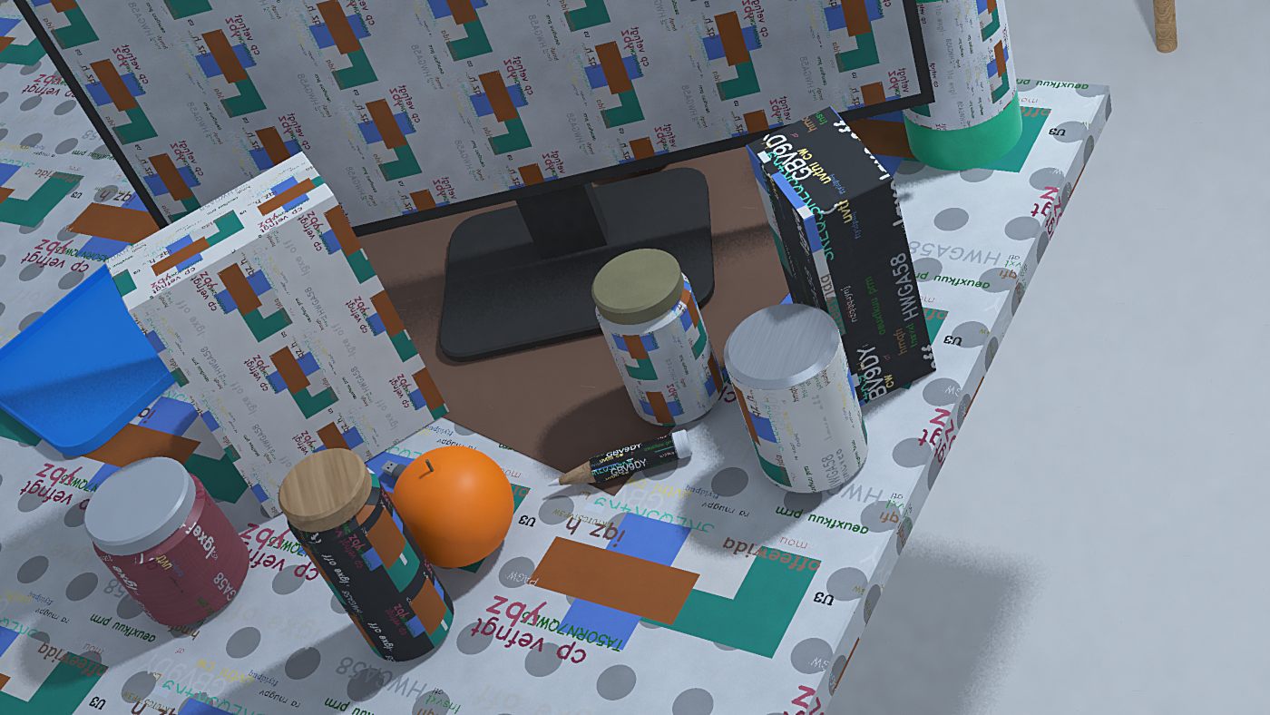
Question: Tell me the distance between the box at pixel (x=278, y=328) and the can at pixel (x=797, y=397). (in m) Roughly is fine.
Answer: About 0.4 m apart.

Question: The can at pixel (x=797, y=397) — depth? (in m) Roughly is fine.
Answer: The camera is 1.0 m from the can at pixel (x=797, y=397).

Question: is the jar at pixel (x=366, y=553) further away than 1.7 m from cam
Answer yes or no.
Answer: No.

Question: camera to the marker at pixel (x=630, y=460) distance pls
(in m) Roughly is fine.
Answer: Its depth is about 1.1 m.

